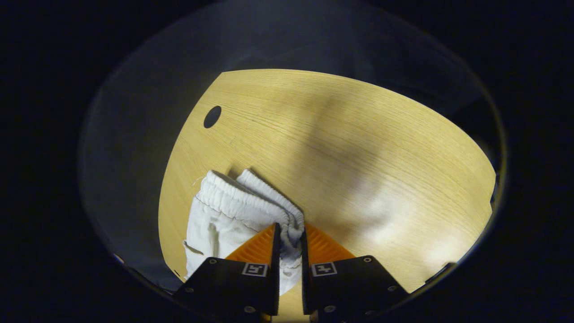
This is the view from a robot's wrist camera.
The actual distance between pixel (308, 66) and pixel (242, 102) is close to 34 cm.
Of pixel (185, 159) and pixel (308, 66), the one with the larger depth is pixel (308, 66).
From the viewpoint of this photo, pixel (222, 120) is 24 cm away.
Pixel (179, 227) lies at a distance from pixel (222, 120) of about 31 cm.
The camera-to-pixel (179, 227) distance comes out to 25 cm.
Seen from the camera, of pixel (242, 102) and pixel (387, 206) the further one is pixel (242, 102).
